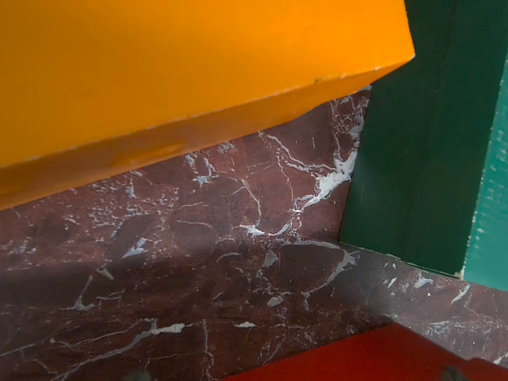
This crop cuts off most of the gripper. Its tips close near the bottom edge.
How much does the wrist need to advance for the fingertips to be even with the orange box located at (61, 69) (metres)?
0.022
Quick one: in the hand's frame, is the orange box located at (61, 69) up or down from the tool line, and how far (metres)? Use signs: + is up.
0.085
